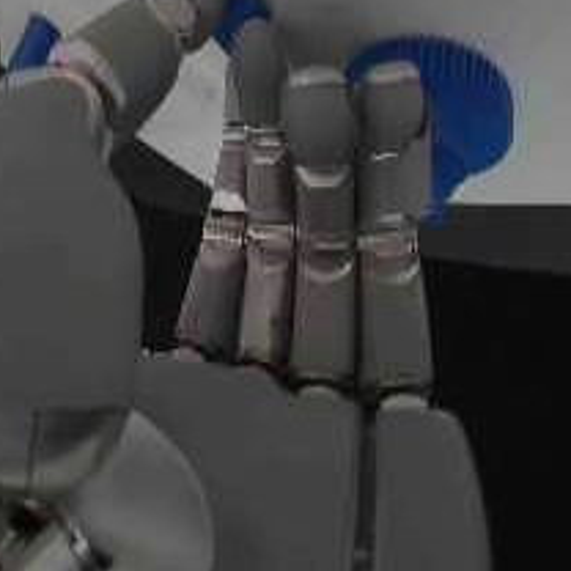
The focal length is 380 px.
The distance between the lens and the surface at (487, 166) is five inches.
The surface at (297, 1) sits four inches from the camera.
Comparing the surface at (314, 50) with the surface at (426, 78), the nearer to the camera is the surface at (426, 78).
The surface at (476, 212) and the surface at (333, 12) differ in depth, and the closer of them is the surface at (333, 12).
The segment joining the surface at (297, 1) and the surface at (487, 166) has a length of three inches.
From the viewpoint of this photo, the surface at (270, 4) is four inches away.
